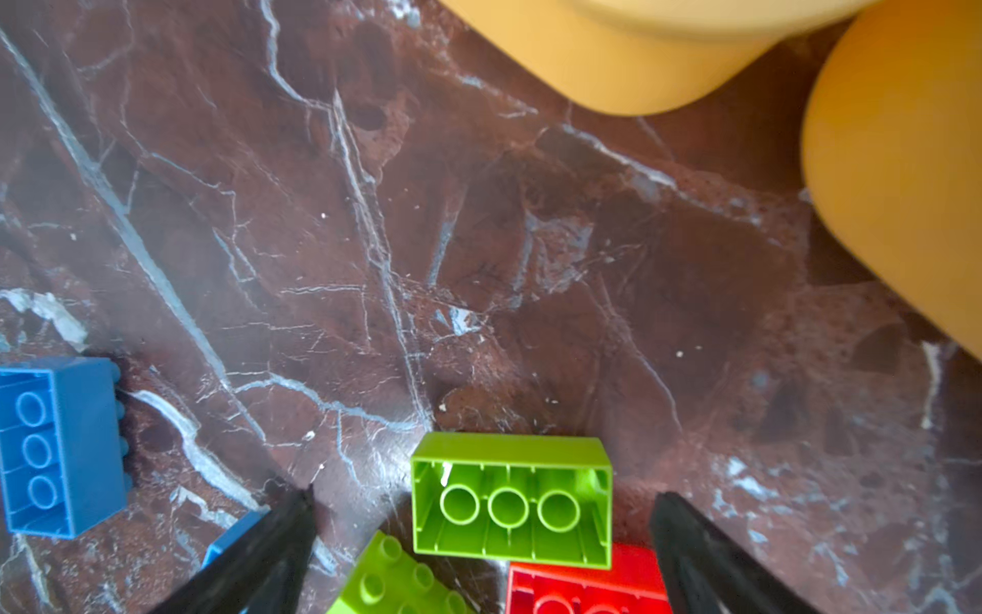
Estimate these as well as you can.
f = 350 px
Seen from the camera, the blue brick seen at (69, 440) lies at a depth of 5 in.
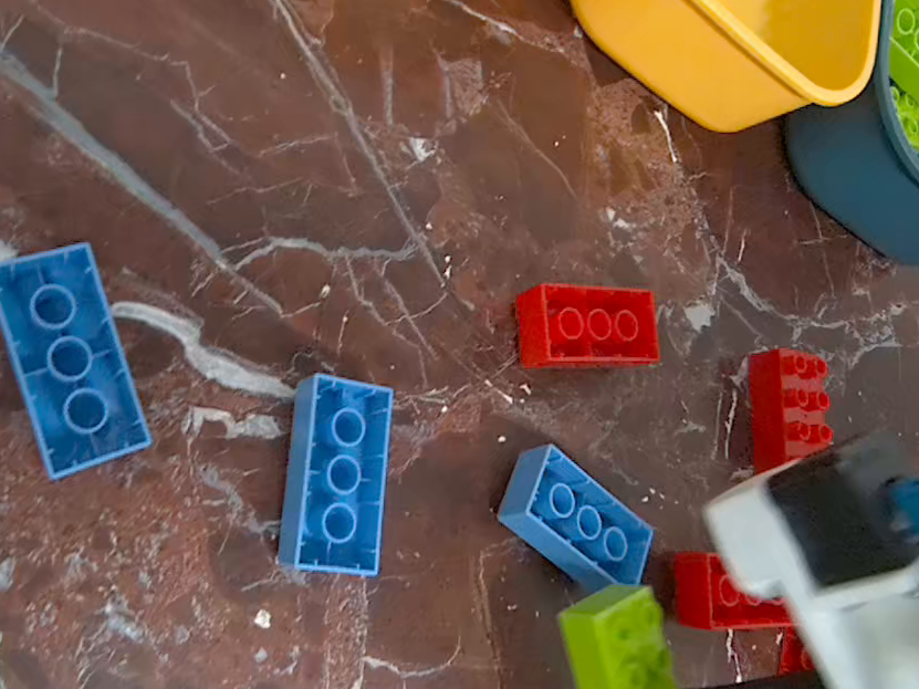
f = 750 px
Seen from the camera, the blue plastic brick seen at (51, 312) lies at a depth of 9 in.
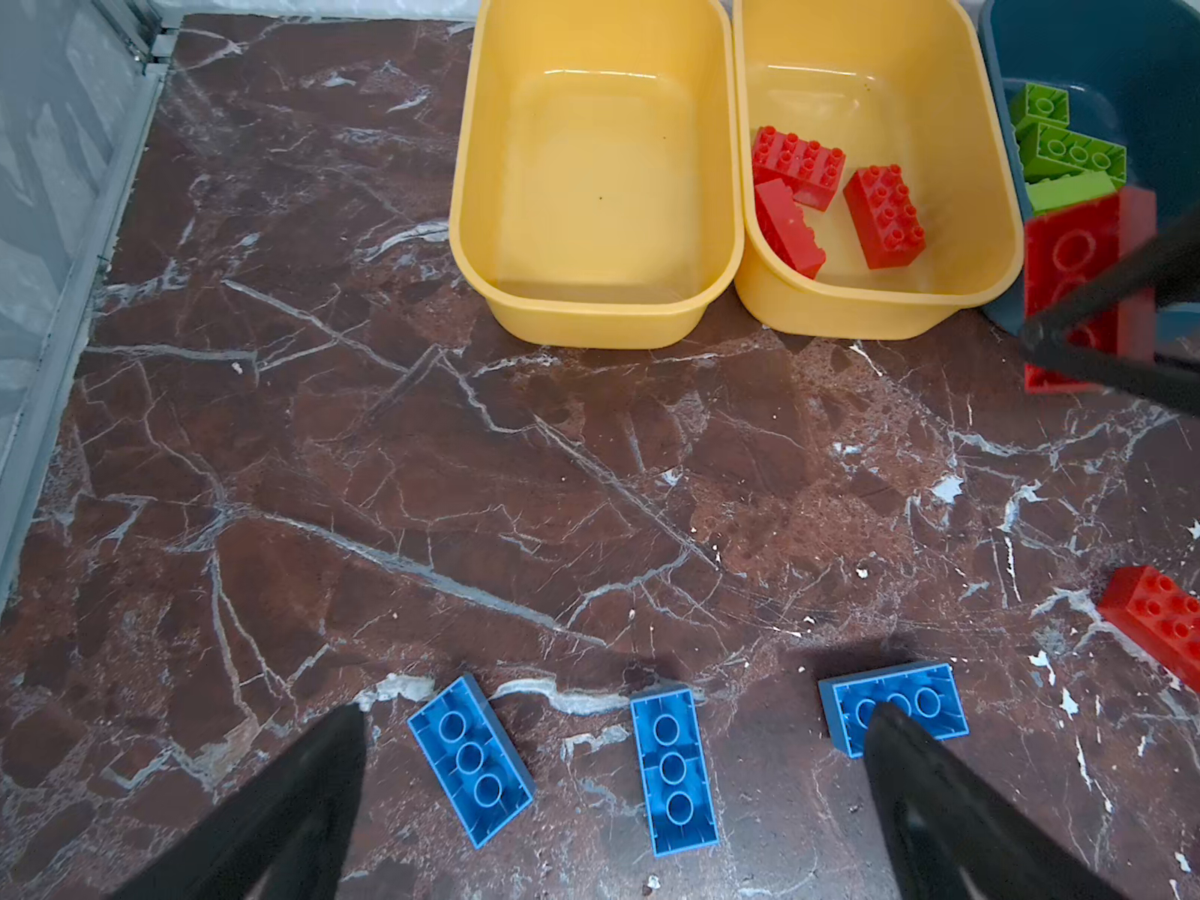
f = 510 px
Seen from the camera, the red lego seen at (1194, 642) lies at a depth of 11 in.
